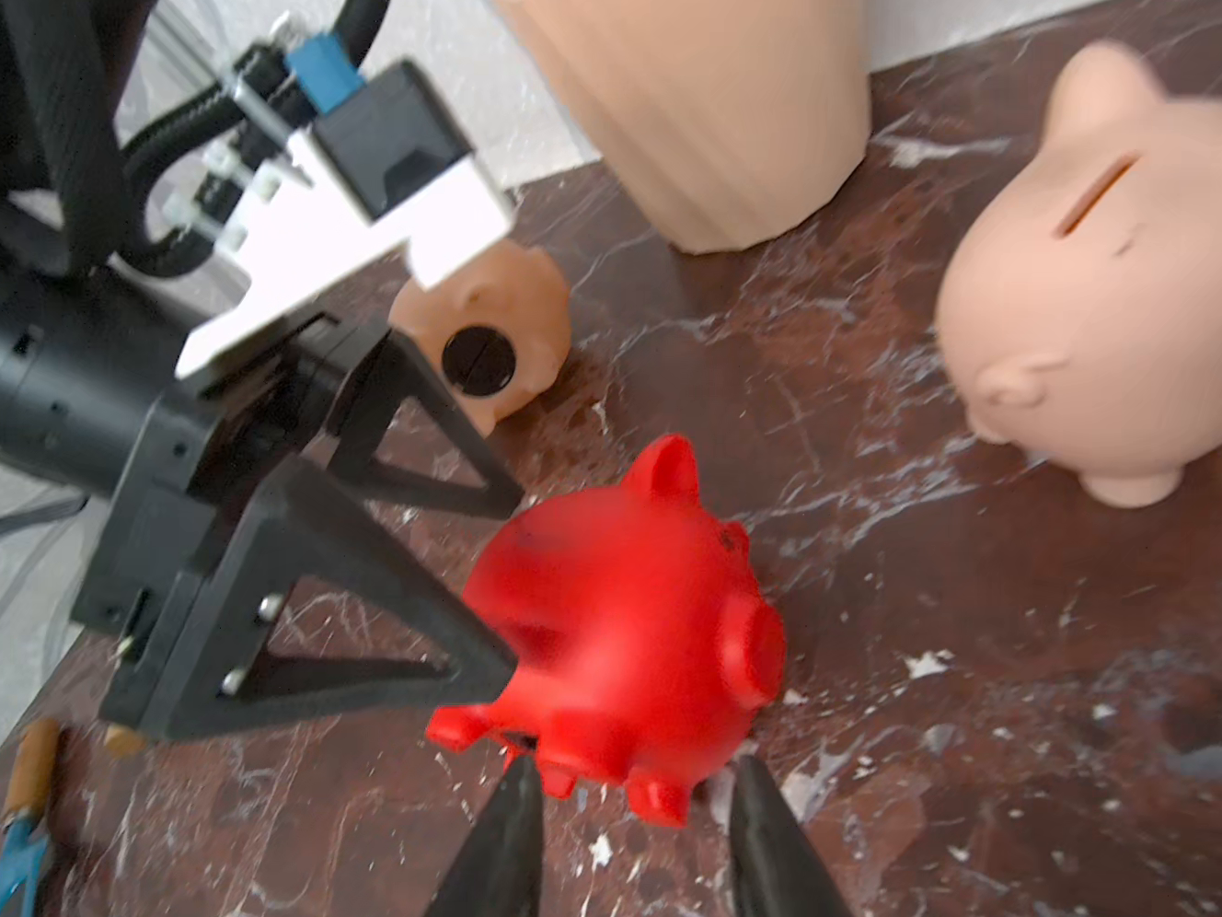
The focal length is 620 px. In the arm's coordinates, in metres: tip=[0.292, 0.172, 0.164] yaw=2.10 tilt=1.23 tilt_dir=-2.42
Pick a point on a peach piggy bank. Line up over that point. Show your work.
Peach piggy bank: pixel (1154, 281)
Spot straight below the gripper: (868, 903)
Error right in the picture: about 0.125 m
Error up in the picture: about 0.115 m
Picture right, in the arm's axes = (cos(yaw), sin(yaw)) = (cos(2.10), sin(2.10)) = (-0.505, 0.863)
Picture up, in the arm's axes = (-sin(yaw), cos(yaw)) = (-0.863, -0.505)
Move = error right * picture right + error up * picture up = 0.125 * (-0.505, 0.863) + 0.115 * (-0.863, -0.505) = (-0.162, 0.050) m
Goal = tip + move = (0.292, 0.172) + (-0.162, 0.050) = (0.130, 0.222) m
Length of the move = sqrt((-0.162)^2 + 0.050^2) = 0.170 m
Lined up before the move (within 0.02 m)? 0.170 >= 0.02, so no
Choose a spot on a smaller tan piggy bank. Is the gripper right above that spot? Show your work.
Smaller tan piggy bank: pixel (501, 318)
Spot straight below the gripper: (868, 903)
Error right in the picture: about -0.133 m
Error up in the picture: about 0.262 m
Picture right, in the arm's axes = (cos(yaw), sin(yaw)) = (cos(2.10), sin(2.10)) = (-0.505, 0.863)
Picture up, in the arm's axes = (-sin(yaw), cos(yaw)) = (-0.863, -0.505)
Move = error right * picture right + error up * picture up = -0.133 * (-0.505, 0.863) + 0.262 * (-0.863, -0.505) = (-0.159, -0.247) m
Goal = tip + move = (0.292, 0.172) + (-0.159, -0.247) = (0.133, -0.075) m
Length of the move = sqrt((-0.159)^2 + (-0.247)^2) = 0.294 m
Lined up (within 0.02 m)? 0.294 >= 0.02, so no
